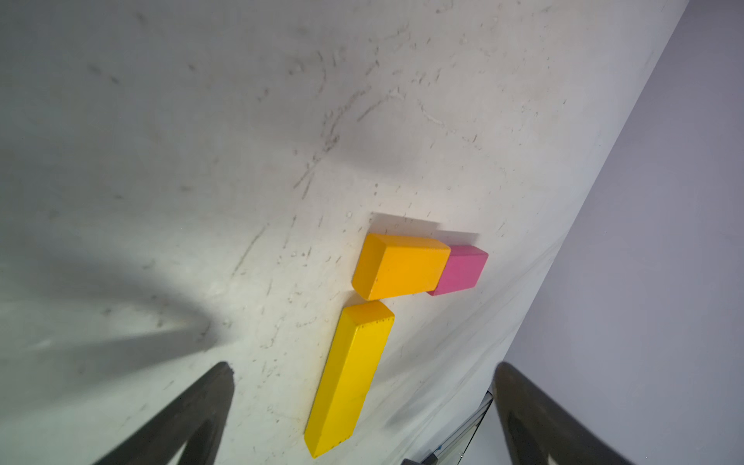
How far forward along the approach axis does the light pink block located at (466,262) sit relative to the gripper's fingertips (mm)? 91 mm.
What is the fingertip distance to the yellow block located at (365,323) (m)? 0.040 m.
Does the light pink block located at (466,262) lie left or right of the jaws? Right.
